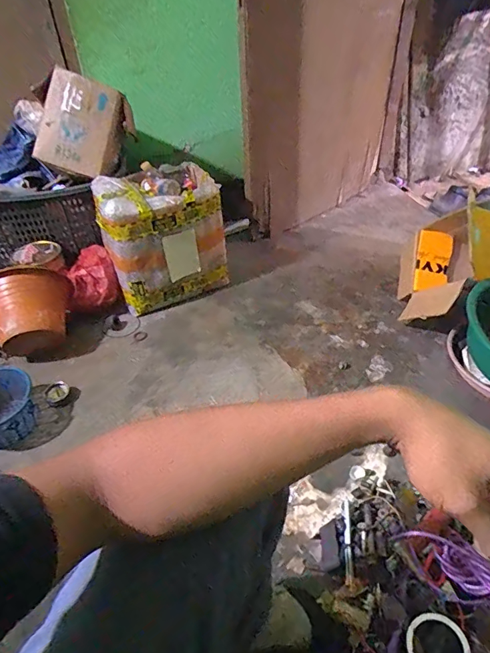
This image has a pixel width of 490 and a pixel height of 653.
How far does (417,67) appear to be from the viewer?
1674mm

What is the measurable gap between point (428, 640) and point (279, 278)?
3.308 feet

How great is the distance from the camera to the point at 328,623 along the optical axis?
0.67 meters

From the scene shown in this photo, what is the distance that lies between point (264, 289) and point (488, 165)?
145.3 cm

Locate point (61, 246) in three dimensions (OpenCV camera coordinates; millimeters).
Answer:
(-570, -250, 1332)

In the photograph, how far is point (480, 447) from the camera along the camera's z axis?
276mm

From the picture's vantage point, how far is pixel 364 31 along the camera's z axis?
1431 millimetres

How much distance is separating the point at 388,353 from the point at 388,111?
44.03 inches

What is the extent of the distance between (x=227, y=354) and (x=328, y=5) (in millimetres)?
1088

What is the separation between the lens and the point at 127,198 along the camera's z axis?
1.09 metres

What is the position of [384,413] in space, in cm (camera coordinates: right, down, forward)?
(9.6, 6.0, 29.5)

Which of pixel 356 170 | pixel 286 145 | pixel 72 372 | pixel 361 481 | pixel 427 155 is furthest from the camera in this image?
pixel 427 155

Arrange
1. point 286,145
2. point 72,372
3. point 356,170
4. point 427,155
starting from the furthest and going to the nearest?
point 427,155
point 356,170
point 286,145
point 72,372

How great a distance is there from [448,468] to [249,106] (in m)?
1.31

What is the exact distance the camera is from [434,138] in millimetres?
1902

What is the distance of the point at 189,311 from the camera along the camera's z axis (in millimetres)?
1290

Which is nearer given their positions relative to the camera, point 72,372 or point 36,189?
point 72,372

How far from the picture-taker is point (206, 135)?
1643mm

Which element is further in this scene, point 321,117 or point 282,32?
point 321,117

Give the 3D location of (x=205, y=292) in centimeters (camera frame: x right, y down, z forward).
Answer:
(-12.2, -10.6, 134.0)

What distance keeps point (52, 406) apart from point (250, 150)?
997 mm

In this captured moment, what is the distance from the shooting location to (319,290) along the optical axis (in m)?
1.34
